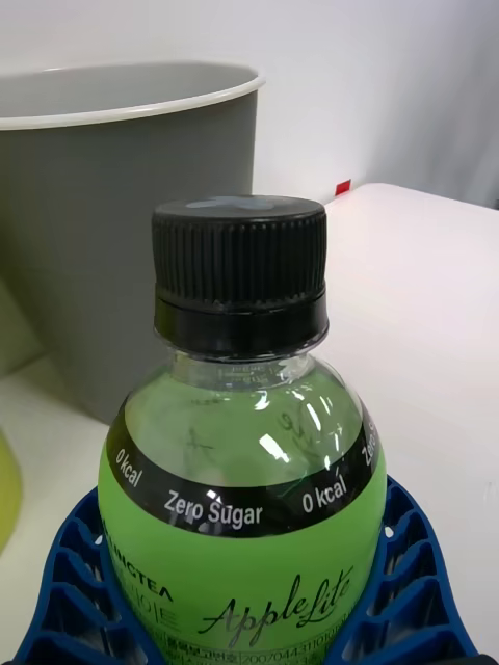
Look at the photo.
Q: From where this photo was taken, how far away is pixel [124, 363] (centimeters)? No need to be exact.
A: 28
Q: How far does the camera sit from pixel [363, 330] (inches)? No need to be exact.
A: 16
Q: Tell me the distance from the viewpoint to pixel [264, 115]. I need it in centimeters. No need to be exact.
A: 49
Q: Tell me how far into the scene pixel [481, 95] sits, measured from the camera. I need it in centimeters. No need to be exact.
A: 78
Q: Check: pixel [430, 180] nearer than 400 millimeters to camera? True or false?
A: False.
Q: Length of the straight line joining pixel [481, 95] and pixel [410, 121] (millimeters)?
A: 233
